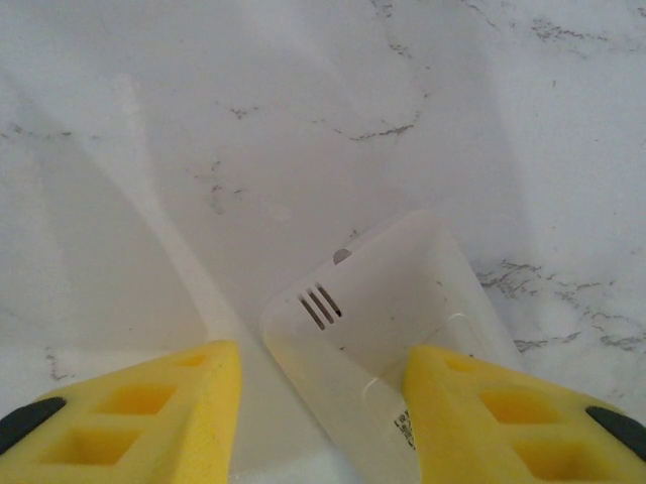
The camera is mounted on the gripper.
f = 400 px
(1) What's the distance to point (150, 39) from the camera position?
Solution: 91 millimeters
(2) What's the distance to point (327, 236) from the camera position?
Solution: 103 millimeters
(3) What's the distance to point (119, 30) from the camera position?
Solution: 89 millimeters
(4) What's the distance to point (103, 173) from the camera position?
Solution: 88 millimeters
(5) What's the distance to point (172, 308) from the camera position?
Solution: 93 millimeters
